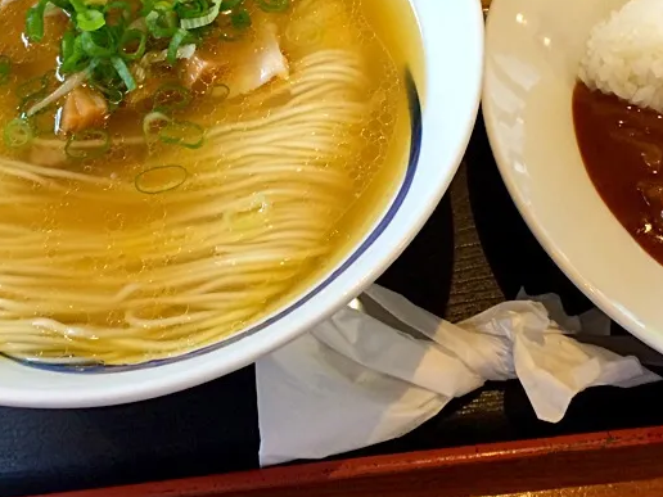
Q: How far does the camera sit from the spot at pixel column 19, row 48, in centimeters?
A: 31.7
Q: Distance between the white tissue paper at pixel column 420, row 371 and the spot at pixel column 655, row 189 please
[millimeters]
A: 91
